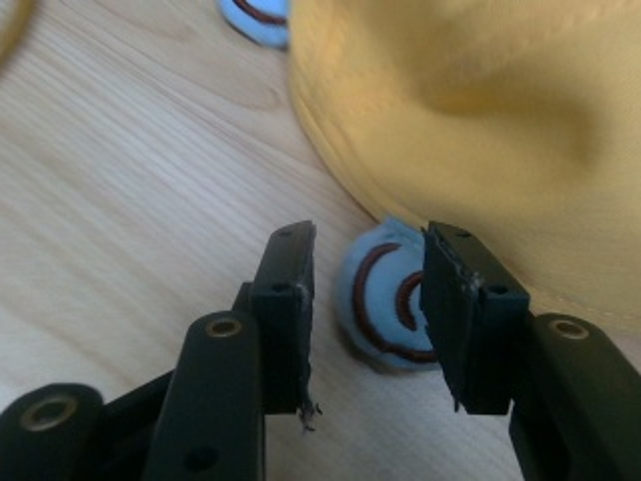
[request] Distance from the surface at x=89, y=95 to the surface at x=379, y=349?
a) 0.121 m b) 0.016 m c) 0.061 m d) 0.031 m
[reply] a
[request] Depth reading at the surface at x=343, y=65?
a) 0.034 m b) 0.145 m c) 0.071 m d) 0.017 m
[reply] b
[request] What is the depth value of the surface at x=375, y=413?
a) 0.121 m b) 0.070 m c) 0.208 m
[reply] a
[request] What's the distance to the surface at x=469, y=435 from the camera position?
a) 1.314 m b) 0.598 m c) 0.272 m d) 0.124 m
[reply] d
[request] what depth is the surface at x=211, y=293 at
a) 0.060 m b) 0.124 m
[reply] b
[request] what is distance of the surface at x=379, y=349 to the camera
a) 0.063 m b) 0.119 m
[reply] b
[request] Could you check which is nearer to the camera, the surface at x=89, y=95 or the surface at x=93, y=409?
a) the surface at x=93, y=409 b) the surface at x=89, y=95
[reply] a
